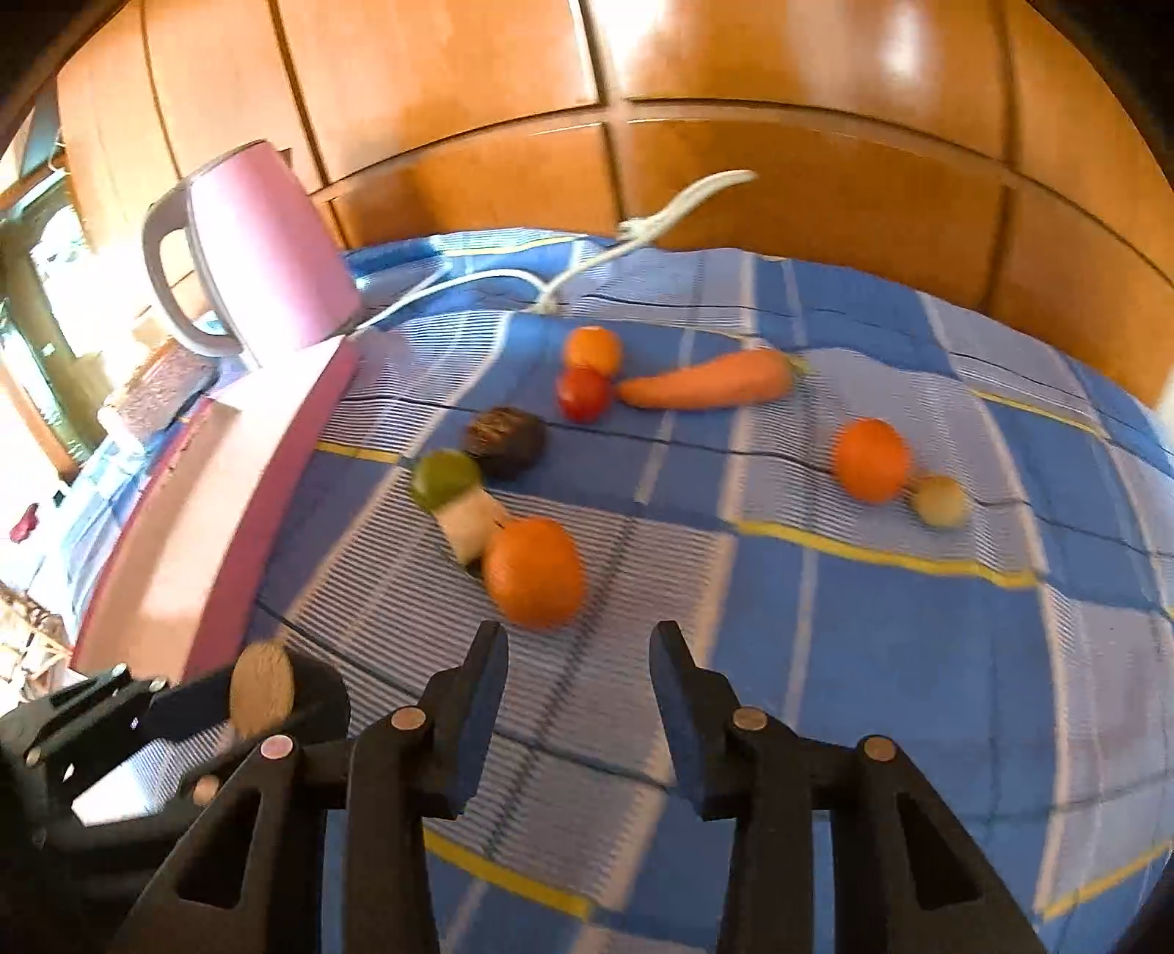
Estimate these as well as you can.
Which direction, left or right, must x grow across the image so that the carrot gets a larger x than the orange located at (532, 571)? right
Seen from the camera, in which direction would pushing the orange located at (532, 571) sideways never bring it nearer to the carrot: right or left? left
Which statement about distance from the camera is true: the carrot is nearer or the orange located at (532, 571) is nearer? the orange is nearer
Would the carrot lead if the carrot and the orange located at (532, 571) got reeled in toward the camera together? no
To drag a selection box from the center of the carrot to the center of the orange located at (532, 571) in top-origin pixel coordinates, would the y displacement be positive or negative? positive
